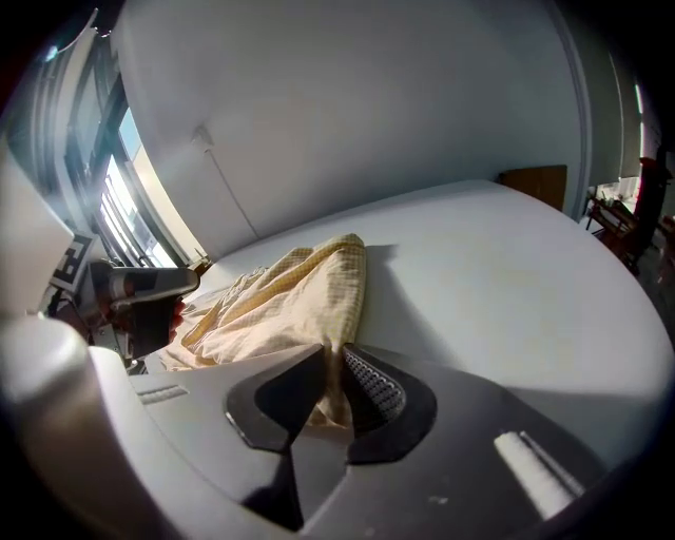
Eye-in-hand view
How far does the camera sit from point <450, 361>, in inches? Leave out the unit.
3.7
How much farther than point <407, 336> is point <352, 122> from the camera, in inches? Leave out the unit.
11.0
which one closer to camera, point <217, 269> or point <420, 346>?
point <420, 346>
